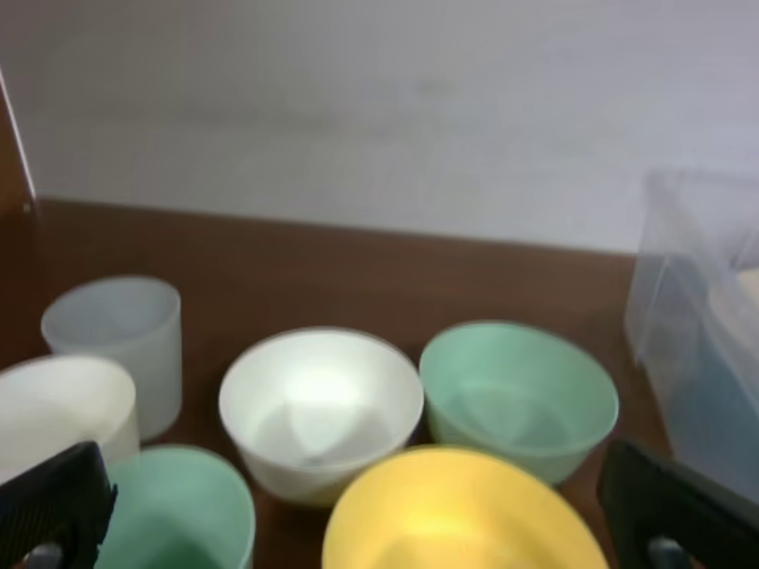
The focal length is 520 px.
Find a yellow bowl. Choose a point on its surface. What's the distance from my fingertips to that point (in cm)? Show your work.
Where the fingertips would meet: pixel (356, 467), depth ≈ 9.5 cm
Yellow bowl: pixel (445, 508), depth ≈ 26.5 cm
Forward = object depth - fingertip depth = 26.5 - 9.5 = 17.0 cm
Right of the fingertips ≈ 4.4 cm
Down from the fingertips ≈ 8.2 cm
Straight-line distance = √(forward² + right² + down²) = √(17.0² + 4.4² + 8.2²) = 19.4 cm
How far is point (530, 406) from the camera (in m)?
0.360
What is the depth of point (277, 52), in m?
0.558
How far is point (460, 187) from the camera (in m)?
0.596
